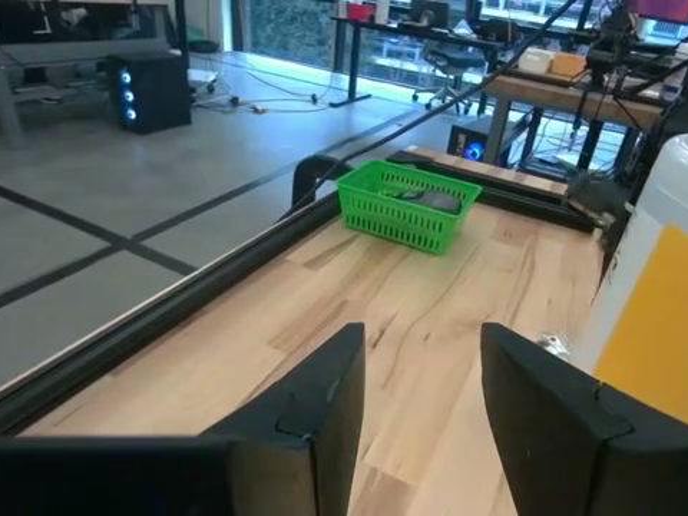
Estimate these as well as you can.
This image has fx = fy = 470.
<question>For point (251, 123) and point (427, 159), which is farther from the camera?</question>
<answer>Point (251, 123)</answer>
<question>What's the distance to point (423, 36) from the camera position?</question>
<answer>3.93 metres</answer>
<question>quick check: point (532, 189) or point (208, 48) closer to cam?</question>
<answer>Point (532, 189)</answer>
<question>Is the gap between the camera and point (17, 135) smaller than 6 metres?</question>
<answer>Yes</answer>
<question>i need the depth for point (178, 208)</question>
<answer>2.51 metres</answer>
